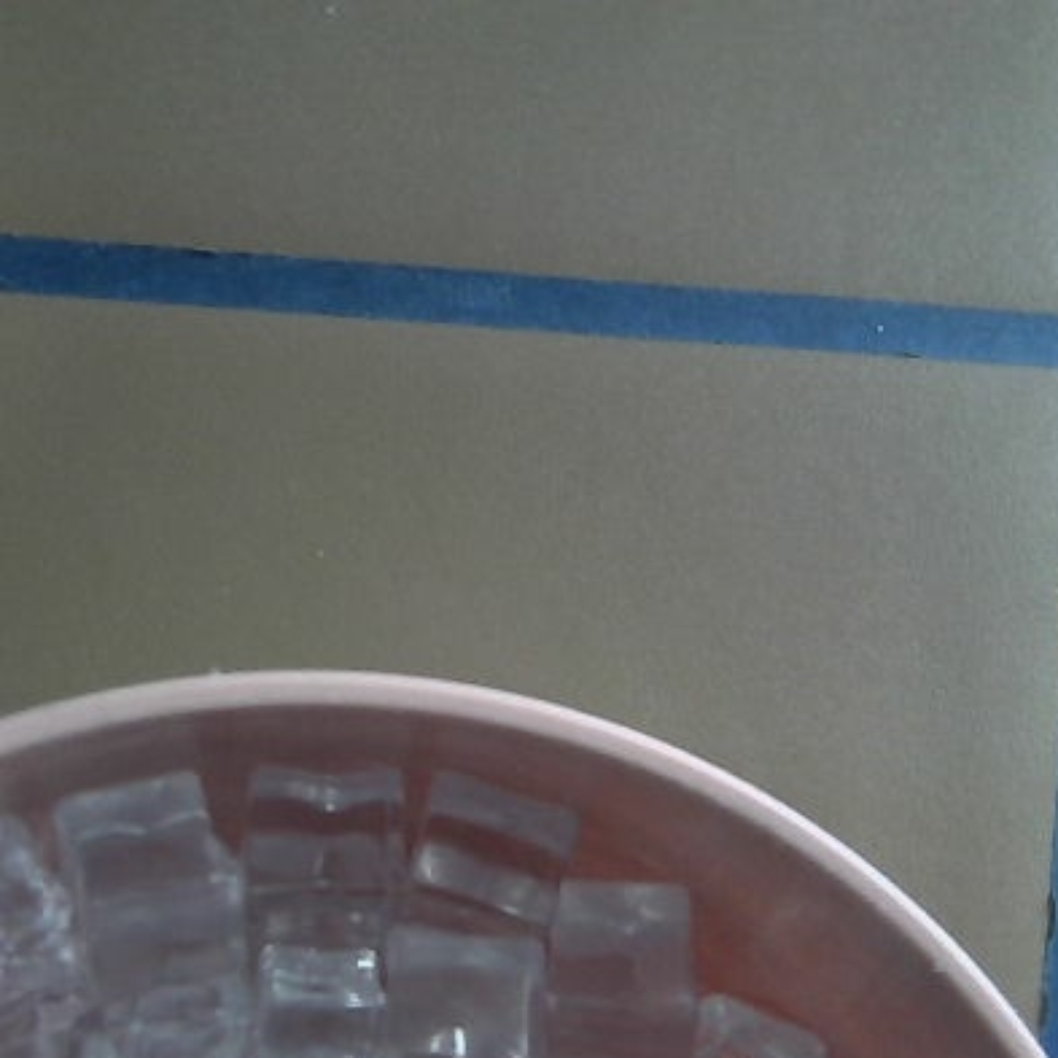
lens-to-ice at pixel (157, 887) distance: 0.18m.
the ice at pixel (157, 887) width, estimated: 0.02m.
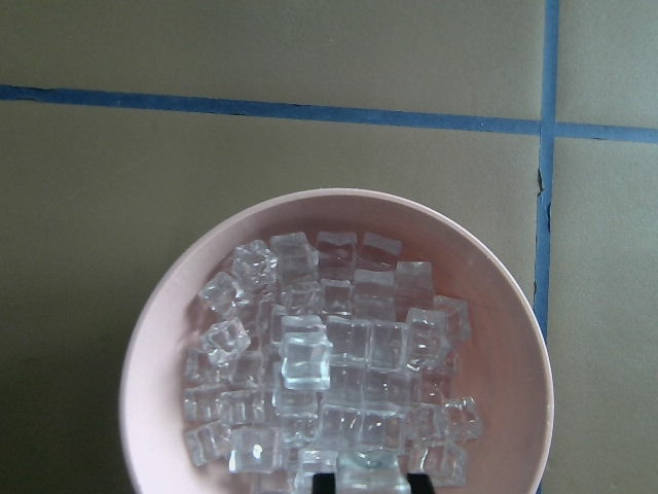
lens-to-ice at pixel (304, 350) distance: 0.28m.
